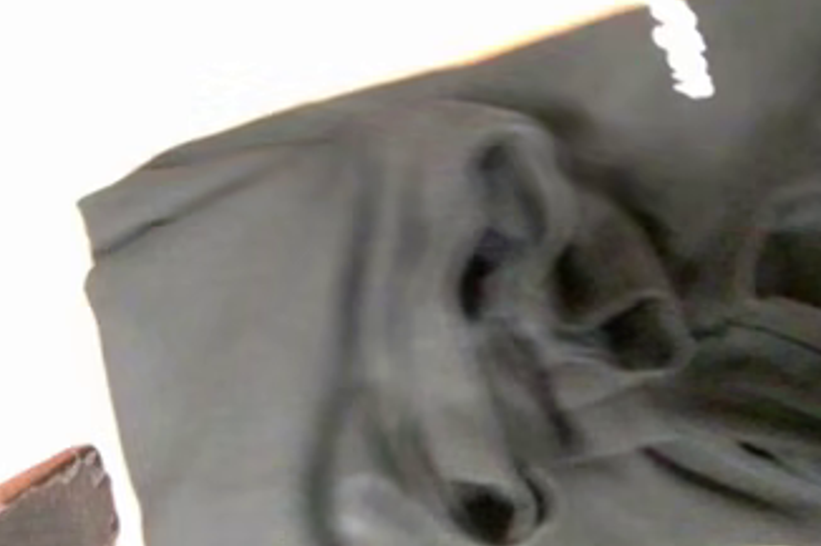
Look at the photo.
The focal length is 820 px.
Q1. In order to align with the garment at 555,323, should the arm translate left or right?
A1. right

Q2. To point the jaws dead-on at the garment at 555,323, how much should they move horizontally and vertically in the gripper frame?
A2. 1.3 cm to the right; 7.8 cm down

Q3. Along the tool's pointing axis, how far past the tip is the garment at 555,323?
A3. approximately 14.6 cm

